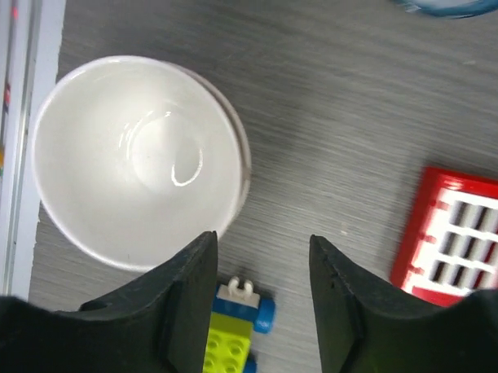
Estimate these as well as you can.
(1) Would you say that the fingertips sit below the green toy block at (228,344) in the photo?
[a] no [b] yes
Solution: a
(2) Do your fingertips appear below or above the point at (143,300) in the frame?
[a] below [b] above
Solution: b
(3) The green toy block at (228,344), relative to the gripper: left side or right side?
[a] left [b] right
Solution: a
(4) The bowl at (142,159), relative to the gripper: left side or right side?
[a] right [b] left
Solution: b
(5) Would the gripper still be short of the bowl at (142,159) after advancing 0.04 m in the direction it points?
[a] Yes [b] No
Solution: a
